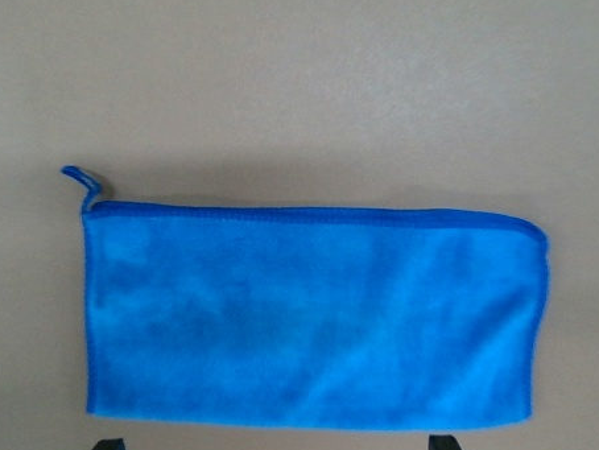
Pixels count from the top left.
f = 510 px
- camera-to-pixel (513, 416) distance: 33.2 cm.
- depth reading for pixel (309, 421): 34.0 cm.
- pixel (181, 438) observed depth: 34.8 cm.
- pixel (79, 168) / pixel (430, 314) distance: 23.8 cm.
